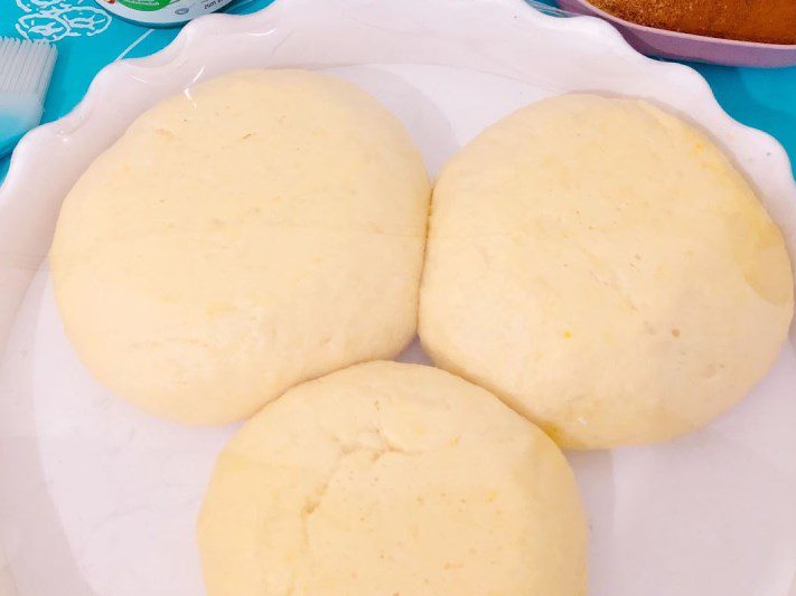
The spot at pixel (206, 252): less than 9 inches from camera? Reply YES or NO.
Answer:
NO
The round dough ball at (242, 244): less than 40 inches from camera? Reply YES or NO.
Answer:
YES
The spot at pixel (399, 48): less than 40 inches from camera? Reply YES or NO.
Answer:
YES
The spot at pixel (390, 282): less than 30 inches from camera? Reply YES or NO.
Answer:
YES
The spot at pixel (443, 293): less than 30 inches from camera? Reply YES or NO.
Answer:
YES
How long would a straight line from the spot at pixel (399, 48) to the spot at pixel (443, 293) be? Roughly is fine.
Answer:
about 5 inches
